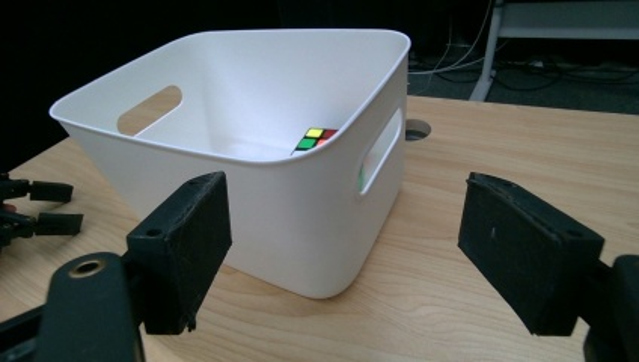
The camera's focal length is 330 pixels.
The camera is 9.4 in above the table.
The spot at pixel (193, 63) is 4.8 in above the table.
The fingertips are 6.3 in off the table.
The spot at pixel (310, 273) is 1.9 in above the table.
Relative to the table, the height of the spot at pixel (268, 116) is 2.1 in.
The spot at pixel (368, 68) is 4.6 in above the table.
